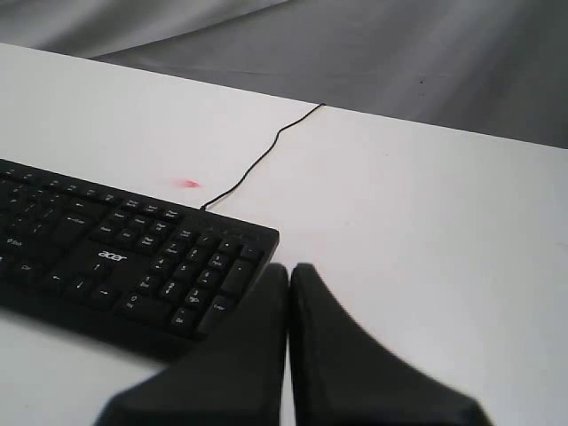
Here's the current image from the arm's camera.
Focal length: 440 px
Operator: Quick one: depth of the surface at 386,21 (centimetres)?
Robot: Approx. 113.3 centimetres
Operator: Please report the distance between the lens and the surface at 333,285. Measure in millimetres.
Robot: Approx. 378 millimetres
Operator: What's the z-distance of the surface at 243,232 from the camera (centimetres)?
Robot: Approx. 38.7 centimetres
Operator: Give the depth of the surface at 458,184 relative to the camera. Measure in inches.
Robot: Approx. 21.3 inches
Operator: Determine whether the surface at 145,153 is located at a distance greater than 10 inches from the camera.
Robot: Yes
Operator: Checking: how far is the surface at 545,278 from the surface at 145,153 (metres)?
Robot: Approx. 0.446 metres
